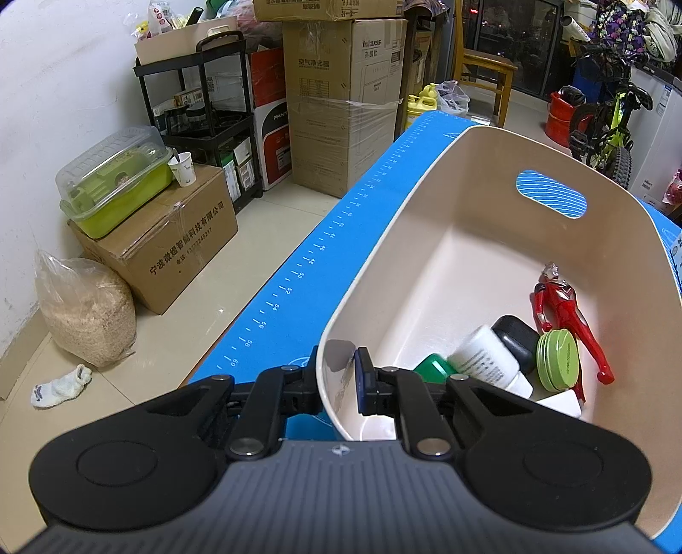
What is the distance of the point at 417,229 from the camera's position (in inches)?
7.61

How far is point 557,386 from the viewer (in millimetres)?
185

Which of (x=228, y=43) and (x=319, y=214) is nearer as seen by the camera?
(x=228, y=43)

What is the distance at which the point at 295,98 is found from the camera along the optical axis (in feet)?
2.905

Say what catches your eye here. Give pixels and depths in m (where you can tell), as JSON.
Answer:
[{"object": "beige bin", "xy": [426, 205]}, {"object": "white bottle", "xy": [486, 358], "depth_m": 0.174}, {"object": "green lid", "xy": [559, 360], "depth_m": 0.186}]

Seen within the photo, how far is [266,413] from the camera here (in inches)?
2.80

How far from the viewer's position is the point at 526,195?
0.277 metres

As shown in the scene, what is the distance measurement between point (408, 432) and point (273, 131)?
3.593 ft

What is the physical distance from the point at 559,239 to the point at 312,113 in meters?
0.848

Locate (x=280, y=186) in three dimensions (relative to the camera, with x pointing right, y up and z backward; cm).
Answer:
(-23.5, 34.3, -113.7)

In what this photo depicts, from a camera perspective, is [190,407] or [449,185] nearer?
[190,407]

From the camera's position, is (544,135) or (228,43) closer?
(228,43)

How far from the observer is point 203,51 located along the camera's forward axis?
1.915 feet

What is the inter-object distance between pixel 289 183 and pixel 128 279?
27.06 inches

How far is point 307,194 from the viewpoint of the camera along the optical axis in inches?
43.61

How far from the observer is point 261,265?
89.2 centimetres

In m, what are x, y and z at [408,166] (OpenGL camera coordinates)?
(0.089, 0.152, -0.412)

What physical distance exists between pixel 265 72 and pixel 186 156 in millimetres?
368
